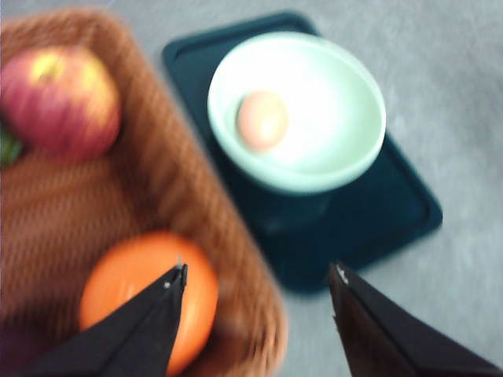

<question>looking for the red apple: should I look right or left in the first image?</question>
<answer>left</answer>
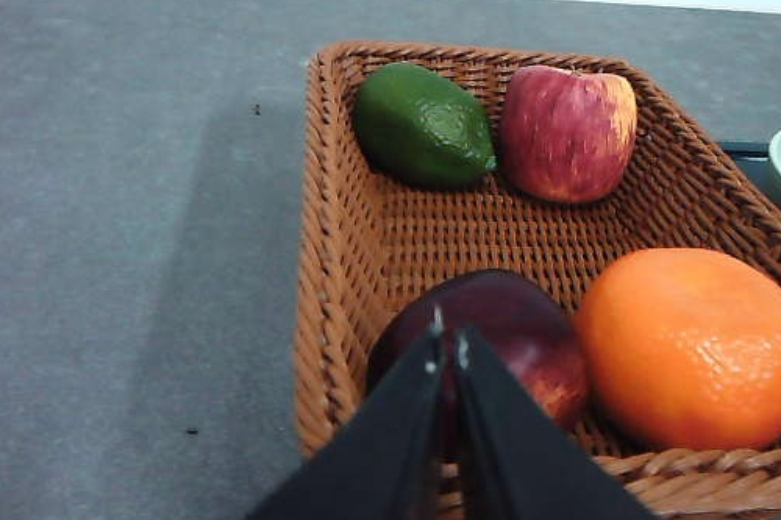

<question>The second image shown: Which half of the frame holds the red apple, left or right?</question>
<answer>right</answer>
